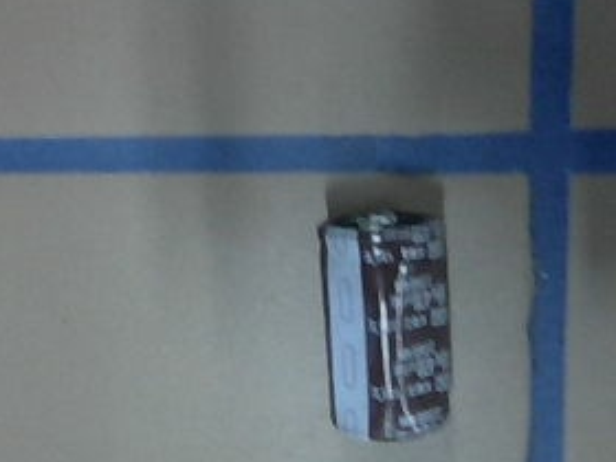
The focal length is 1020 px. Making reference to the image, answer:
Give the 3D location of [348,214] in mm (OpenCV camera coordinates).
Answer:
(11, -4, 268)

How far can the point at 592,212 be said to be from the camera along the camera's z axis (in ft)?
0.846

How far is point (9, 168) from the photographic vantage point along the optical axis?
0.281 metres

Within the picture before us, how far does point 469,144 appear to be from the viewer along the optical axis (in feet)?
0.854

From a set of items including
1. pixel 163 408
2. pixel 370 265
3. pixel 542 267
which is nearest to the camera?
pixel 370 265

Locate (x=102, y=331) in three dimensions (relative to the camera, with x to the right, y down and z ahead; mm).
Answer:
(-58, 28, 286)

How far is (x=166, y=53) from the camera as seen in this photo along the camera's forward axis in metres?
0.269

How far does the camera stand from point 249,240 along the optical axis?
274mm

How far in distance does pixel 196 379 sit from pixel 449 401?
0.228ft

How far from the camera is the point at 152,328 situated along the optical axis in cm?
28.3

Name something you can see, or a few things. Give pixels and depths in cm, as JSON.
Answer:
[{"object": "capacitor", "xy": [386, 326], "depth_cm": 24.2}]

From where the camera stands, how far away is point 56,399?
291mm

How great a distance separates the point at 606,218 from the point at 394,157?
2.14 inches

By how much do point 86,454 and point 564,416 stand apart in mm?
134

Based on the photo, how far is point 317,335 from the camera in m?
0.276

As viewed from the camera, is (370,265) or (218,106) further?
(218,106)

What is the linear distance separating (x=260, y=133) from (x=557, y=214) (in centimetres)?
7.9

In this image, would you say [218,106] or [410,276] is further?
[218,106]
